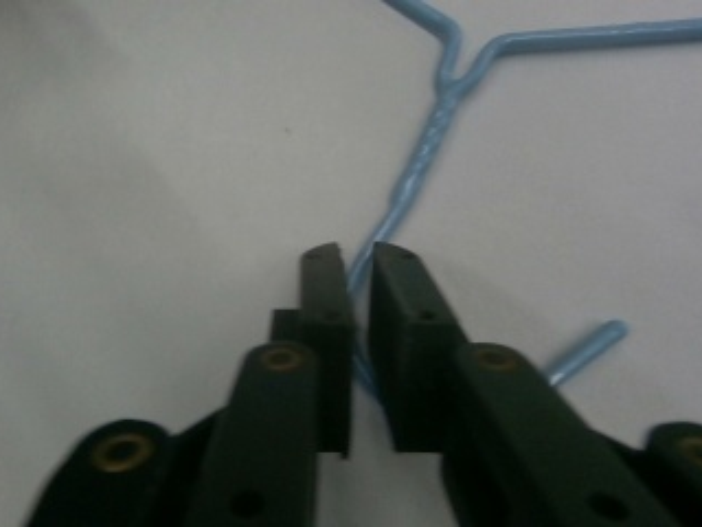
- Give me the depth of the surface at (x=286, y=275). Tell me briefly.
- The surface at (x=286, y=275) is at a depth of 11.4 cm.
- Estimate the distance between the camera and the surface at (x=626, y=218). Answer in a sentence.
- Along the camera's viewing axis, the surface at (x=626, y=218) is 11.5 cm out.
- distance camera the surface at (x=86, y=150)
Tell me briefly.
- The surface at (x=86, y=150) is at a depth of 12.7 cm.
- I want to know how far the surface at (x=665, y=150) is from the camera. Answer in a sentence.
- Relative to the camera, the surface at (x=665, y=150) sits at a depth of 12.0 cm.
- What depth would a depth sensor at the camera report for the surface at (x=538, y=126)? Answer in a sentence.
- The distance from the camera to the surface at (x=538, y=126) is 12.4 cm.
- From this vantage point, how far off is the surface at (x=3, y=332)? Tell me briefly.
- The surface at (x=3, y=332) sits 11.2 cm from the camera.
